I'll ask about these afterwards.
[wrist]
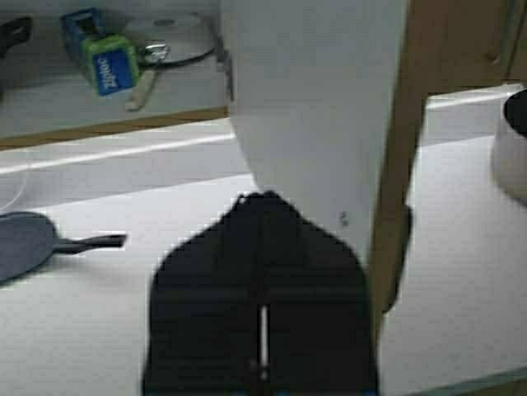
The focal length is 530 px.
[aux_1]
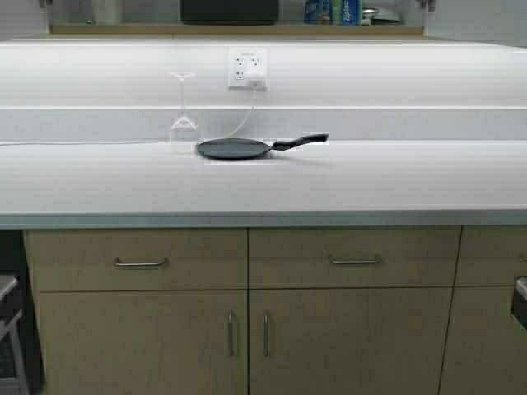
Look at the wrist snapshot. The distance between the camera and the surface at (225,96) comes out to 65.0 cm.
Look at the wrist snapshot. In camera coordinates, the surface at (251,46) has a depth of 48.5 cm.
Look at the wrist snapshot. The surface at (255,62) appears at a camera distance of 48.1 cm.
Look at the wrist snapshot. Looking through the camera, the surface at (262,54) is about 44.6 cm away.
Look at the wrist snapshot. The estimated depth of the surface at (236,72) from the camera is 56.8 cm.
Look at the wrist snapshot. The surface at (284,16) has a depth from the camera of 38.0 cm.
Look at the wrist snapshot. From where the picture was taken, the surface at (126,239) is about 86.5 cm away.
